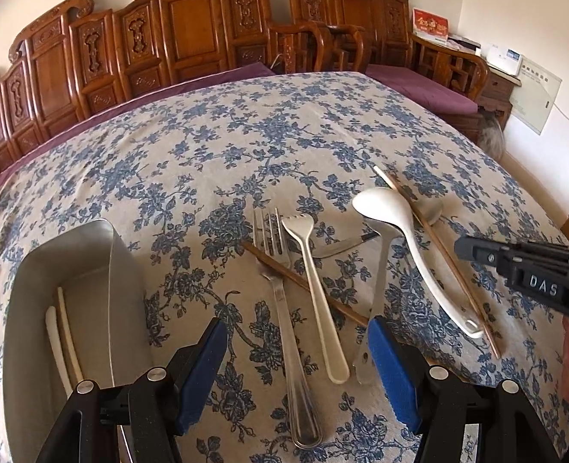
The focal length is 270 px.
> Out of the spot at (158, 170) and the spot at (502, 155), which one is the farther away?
The spot at (502, 155) is further away.
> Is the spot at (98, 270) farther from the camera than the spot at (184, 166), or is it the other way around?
The spot at (184, 166), it's more distant.
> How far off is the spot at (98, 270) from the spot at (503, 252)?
Around 0.329 metres.
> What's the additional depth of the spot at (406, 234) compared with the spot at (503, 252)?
My estimate is 0.068 metres.
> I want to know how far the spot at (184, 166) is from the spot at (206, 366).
Estimated: 0.268 metres.
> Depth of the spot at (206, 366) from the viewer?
The spot at (206, 366) sits about 0.087 metres away.
